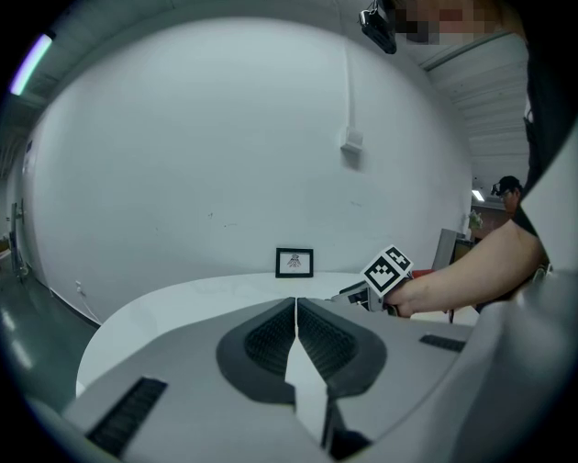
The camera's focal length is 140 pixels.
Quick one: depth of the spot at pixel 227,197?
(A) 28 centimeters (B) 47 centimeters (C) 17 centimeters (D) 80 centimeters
(B) 47 centimeters
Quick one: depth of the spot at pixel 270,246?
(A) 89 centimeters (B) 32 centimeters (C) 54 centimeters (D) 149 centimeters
(C) 54 centimeters
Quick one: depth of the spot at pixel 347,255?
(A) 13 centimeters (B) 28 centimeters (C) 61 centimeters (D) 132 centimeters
(C) 61 centimeters
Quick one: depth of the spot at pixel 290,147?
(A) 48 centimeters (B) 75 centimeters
(A) 48 centimeters
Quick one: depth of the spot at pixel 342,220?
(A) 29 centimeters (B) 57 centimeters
(B) 57 centimeters
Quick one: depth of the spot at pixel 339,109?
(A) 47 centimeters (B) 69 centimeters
(A) 47 centimeters
